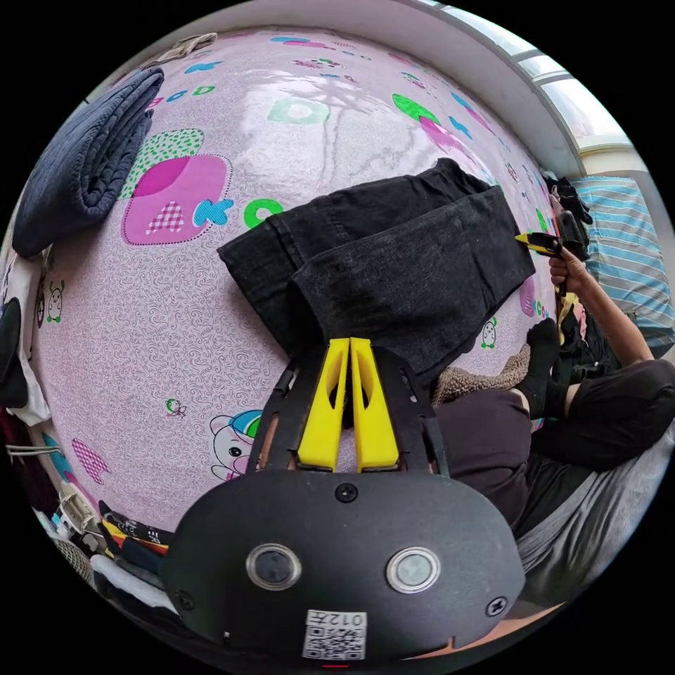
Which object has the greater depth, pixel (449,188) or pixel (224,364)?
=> Pixel (449,188)
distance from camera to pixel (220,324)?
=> About 17.0 cm
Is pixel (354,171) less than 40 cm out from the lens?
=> Yes
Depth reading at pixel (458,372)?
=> About 23.2 cm
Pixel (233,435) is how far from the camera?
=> About 17.9 cm
